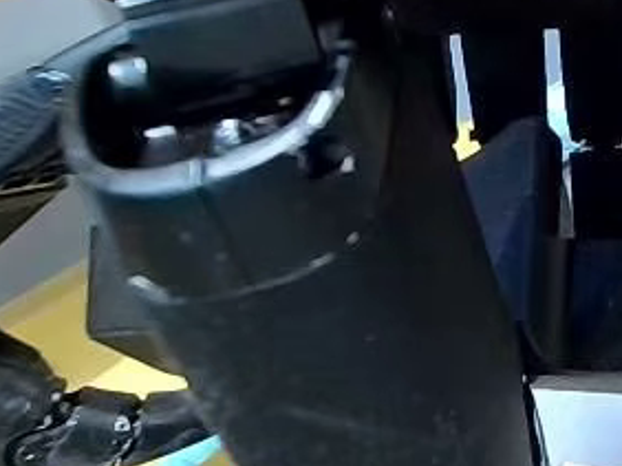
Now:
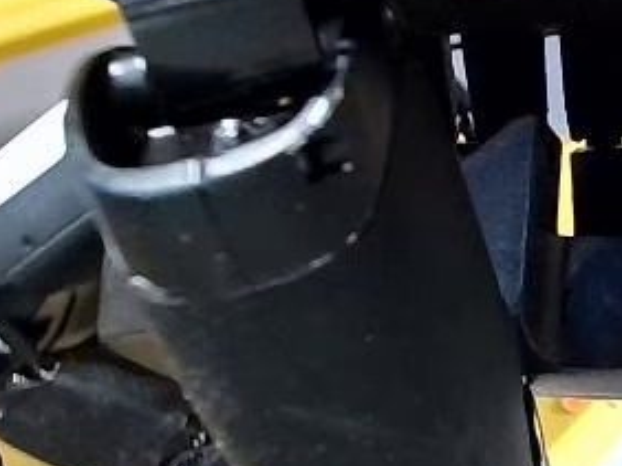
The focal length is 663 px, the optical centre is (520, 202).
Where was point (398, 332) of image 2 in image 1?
on the gripper
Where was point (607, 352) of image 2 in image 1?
on the gripper
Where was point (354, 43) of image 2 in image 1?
on the gripper
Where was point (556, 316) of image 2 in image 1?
on the gripper
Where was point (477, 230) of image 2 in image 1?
on the gripper
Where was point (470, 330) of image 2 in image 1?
on the gripper
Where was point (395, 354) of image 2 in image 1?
on the gripper
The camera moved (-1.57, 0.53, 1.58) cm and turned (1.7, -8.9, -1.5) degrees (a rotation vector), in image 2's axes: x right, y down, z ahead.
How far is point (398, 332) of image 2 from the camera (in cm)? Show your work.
Same point in image 1: it moves with the camera, so can't triangulate
Depth ≈ 7.1 cm
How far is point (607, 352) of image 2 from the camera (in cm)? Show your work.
Same point in image 1: it moves with the camera, so can't triangulate
Depth ≈ 10.0 cm
